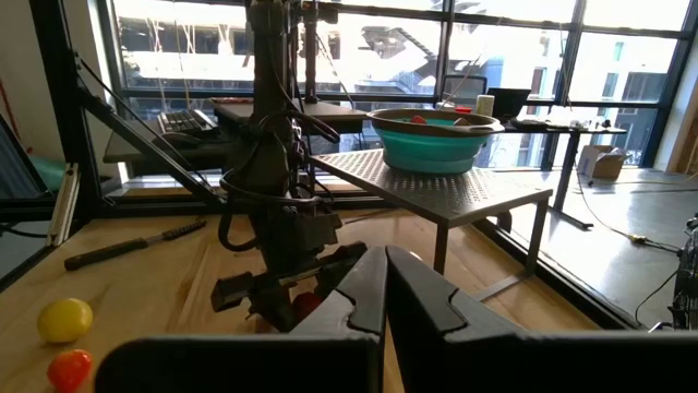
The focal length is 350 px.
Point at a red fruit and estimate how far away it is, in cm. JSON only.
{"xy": [307, 301], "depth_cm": 37.8}
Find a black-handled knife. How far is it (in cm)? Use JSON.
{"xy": [103, 254], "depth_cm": 52.2}
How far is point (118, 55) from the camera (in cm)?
305.7
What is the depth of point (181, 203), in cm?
70.9
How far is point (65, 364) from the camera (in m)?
0.31
